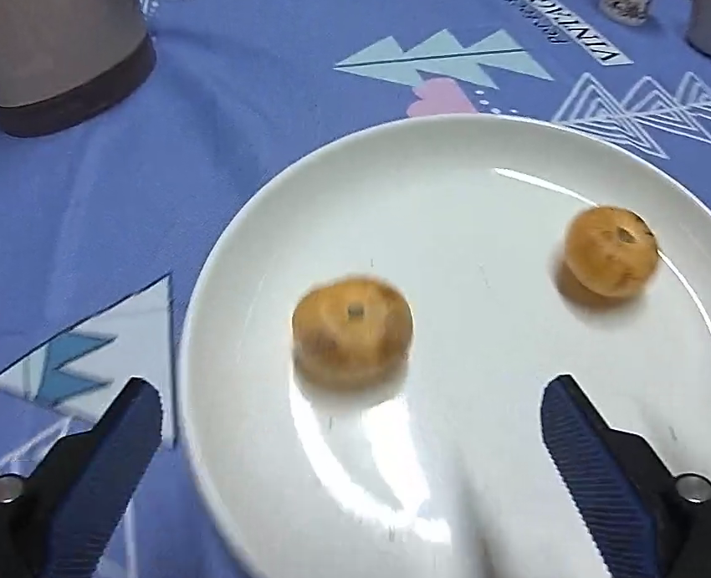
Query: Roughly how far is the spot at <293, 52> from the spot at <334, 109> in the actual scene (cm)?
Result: 9 cm.
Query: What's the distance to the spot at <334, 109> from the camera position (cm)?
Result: 33 cm.
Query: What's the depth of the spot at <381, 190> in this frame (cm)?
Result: 25 cm.
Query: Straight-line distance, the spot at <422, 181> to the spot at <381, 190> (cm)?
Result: 2 cm.
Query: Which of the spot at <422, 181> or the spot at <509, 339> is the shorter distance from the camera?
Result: The spot at <509, 339>.
